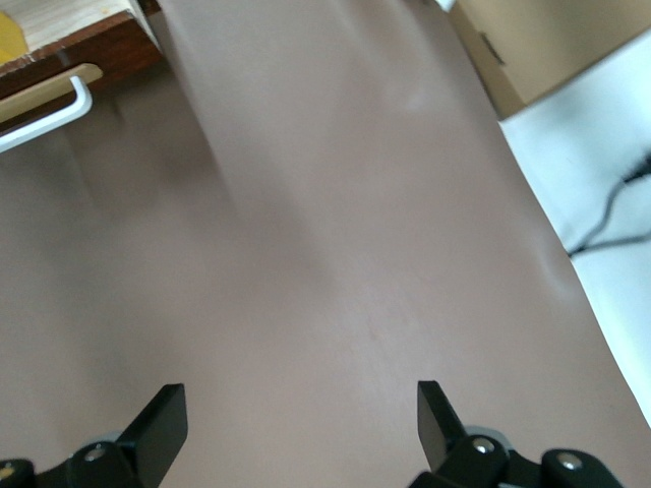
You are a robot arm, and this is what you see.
How much farther away does the cardboard box at (549, 42) sit than the handle at (46, 121)? Answer in cm. Use a full sentence.
Along the optical axis, the cardboard box at (549, 42) is offset behind the handle at (46, 121) by 11.7 cm.
Tell me the distance from the viewpoint to the white floor at (610, 219). Answer in cm. Use a full sentence.
The white floor at (610, 219) lies at roughly 53.7 cm from the camera.
Tell me: the point at (583, 462) or the point at (258, 43), which is nearer the camera? Use a full sentence.
Out of the point at (583, 462) and the point at (258, 43), closest to the camera is the point at (583, 462).
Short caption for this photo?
Gripper above a bare tabletop
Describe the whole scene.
Two black gripper fingers reach in from the bottom over a mostly empty, brownish-beige surface. At the top left is part of a dark wooden drawer with a white handle and something yellow inside. At the top right are a brown cardboard box and a pale area with a black cable.
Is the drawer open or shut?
Open
